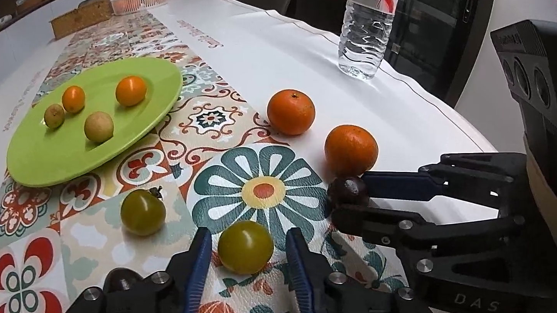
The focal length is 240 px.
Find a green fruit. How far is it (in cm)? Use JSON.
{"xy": [245, 248], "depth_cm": 10.9}
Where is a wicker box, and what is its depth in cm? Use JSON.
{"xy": [89, 14], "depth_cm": 60.0}
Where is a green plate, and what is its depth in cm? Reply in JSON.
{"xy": [53, 164], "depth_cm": 15.4}
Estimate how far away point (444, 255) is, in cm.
6.6
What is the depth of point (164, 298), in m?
0.07
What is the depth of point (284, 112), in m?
0.18
